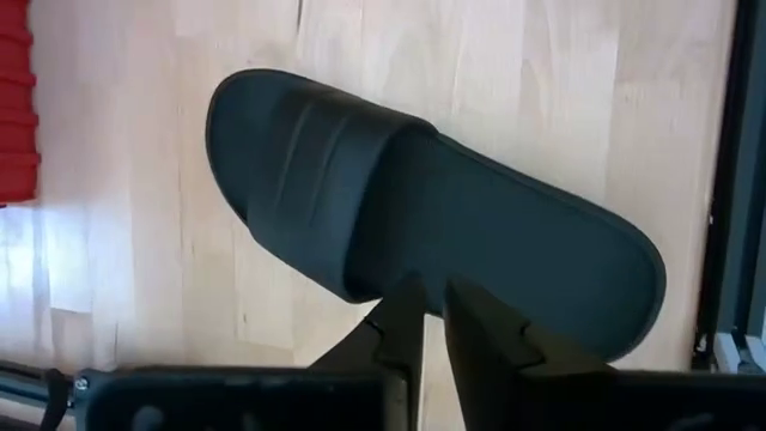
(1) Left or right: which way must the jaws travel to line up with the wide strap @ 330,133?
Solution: Left
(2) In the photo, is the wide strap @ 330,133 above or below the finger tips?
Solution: Above
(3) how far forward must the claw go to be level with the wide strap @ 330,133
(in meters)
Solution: 0.089 meters
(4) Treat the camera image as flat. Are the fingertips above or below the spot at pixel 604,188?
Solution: Below
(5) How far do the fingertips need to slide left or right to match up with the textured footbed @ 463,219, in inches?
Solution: Right: 1.1 inches
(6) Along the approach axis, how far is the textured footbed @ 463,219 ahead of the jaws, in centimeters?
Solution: 9.1 centimeters
